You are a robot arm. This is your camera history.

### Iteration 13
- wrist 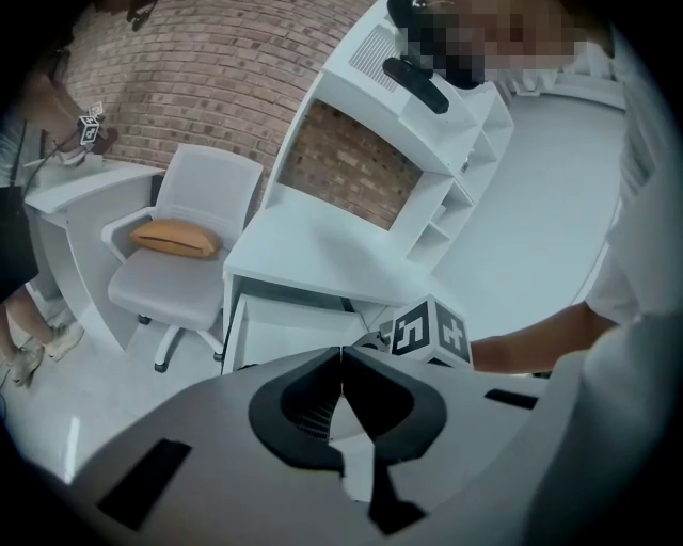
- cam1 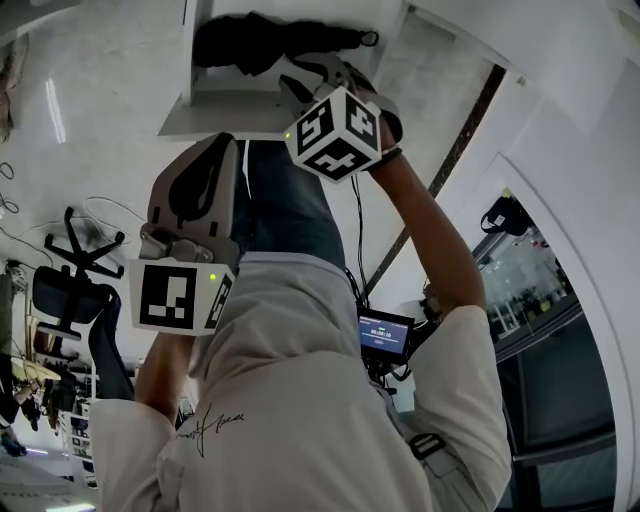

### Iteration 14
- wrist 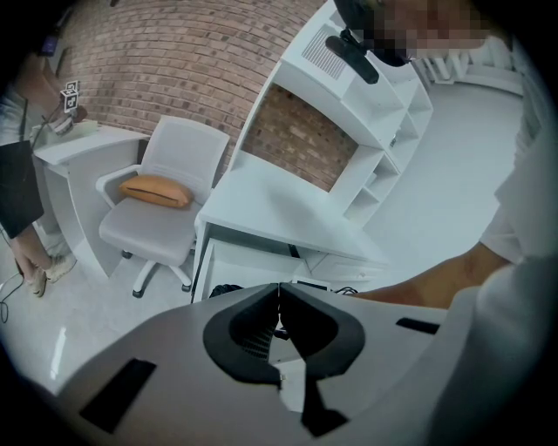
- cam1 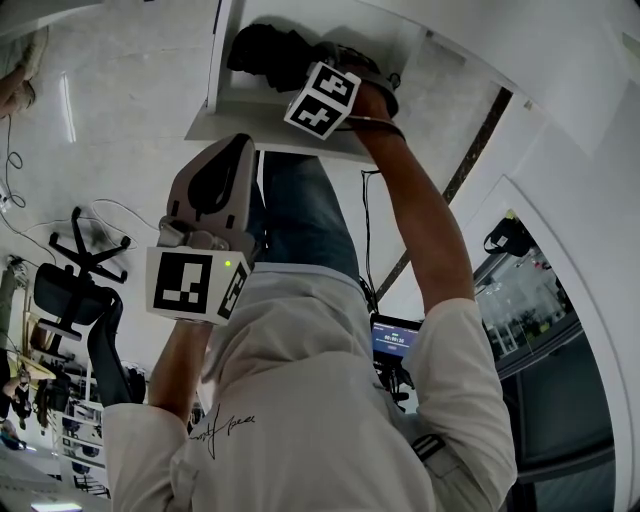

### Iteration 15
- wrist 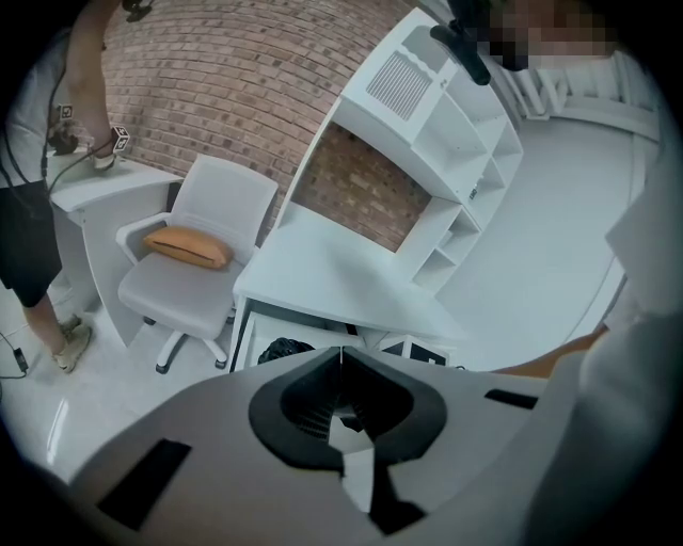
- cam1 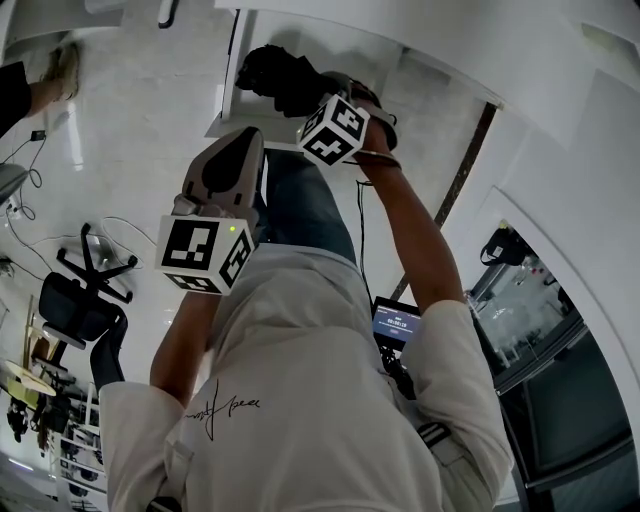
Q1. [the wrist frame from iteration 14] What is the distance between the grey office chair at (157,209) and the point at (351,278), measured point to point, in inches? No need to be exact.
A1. 40

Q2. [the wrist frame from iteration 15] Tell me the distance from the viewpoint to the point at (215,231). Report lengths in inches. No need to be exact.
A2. 25

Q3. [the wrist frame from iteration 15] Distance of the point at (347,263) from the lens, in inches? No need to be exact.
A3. 24

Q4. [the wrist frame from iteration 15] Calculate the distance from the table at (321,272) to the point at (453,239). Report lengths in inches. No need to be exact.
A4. 35

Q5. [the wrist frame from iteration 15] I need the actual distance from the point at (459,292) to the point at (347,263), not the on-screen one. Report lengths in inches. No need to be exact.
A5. 38

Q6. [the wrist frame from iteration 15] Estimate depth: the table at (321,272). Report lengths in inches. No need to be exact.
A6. 17

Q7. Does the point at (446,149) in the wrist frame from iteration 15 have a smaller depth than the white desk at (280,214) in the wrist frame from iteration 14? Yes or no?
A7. no

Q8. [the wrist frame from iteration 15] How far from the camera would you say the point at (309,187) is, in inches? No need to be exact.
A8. 30

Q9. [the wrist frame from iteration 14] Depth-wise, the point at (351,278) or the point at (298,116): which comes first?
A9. point at (351,278)

